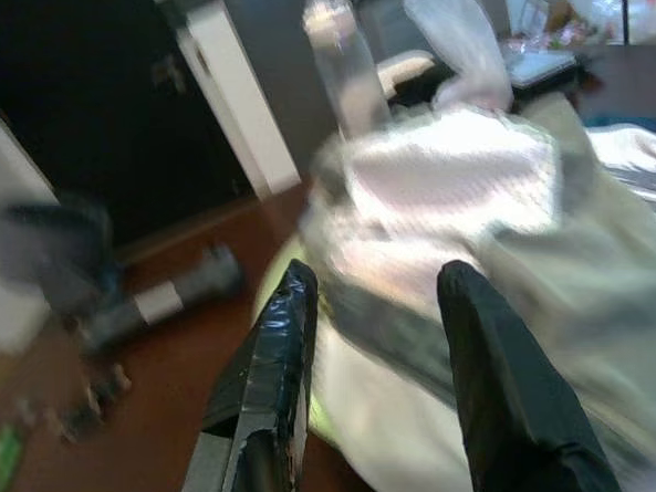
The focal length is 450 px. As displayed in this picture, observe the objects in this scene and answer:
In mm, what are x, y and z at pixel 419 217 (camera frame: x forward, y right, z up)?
(191, 38, 12)

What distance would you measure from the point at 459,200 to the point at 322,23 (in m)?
0.489

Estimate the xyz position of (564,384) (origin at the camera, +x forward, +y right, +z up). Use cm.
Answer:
(6.9, 3.6, -2.1)

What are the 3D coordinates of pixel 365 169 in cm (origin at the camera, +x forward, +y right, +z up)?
(22.8, 1.9, 3.8)

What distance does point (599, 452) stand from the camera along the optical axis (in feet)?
0.199

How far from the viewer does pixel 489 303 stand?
8.5cm

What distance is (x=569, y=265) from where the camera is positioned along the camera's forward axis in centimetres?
13.9

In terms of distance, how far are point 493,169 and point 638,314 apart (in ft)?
0.255

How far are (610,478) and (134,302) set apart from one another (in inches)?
20.58

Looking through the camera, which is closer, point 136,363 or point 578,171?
point 578,171

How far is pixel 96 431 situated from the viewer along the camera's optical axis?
0.408m

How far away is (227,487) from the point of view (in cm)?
5.8

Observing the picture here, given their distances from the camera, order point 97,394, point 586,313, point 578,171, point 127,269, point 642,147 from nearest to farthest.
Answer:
point 586,313, point 578,171, point 642,147, point 97,394, point 127,269

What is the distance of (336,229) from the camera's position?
21.5 centimetres

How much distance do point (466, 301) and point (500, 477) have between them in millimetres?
31

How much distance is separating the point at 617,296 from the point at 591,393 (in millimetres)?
29

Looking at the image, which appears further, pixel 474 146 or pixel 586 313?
pixel 474 146

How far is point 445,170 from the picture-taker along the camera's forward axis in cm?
19.7

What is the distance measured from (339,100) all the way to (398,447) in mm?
561

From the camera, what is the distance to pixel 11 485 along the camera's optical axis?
0.389 metres

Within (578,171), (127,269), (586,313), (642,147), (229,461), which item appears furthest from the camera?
(127,269)

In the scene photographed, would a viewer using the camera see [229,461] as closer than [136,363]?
Yes

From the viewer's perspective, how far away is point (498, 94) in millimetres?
659
